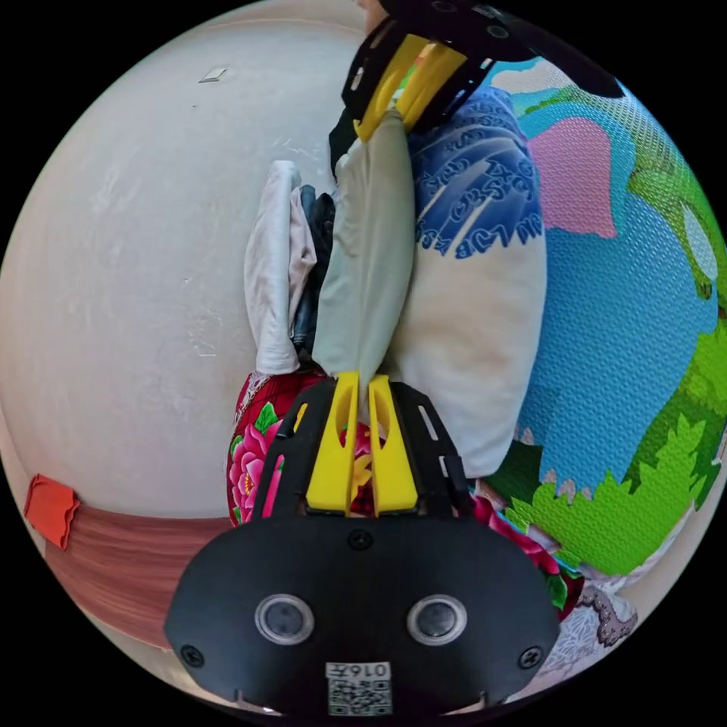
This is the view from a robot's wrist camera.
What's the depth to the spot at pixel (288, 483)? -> ~6.4 cm
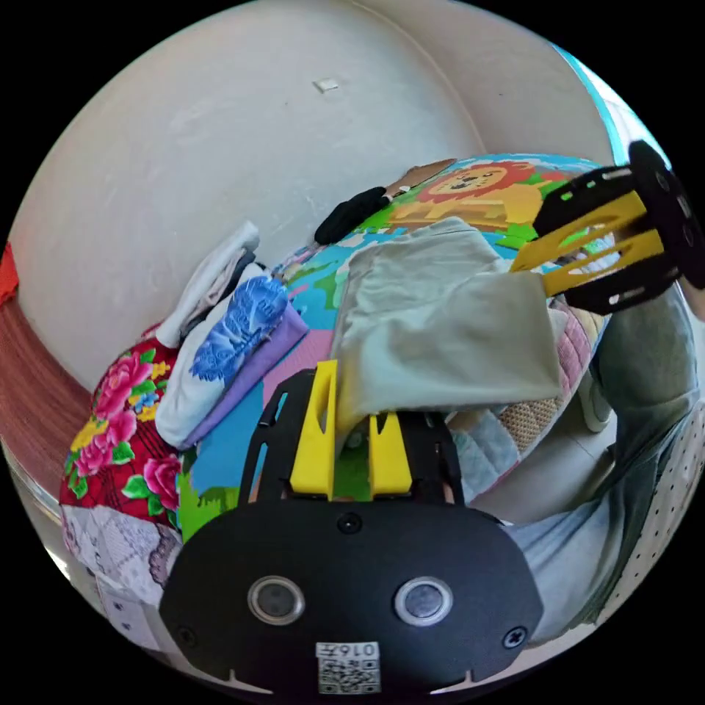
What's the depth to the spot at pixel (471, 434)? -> ~18.4 cm
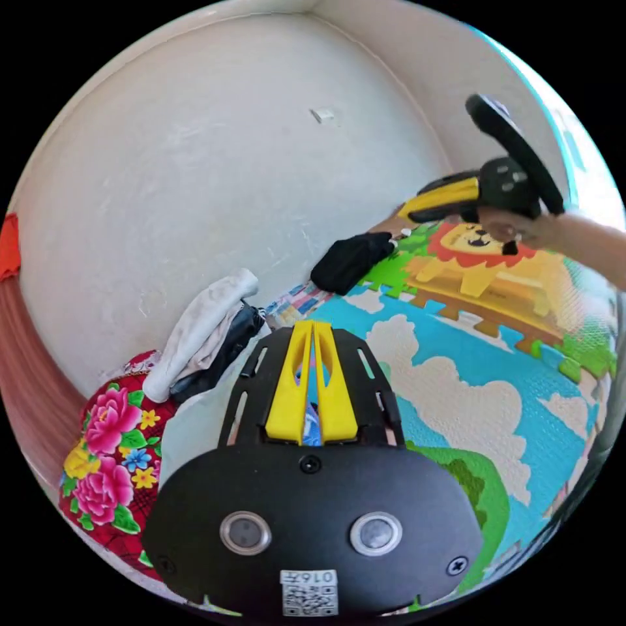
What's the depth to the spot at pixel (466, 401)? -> ~19.6 cm
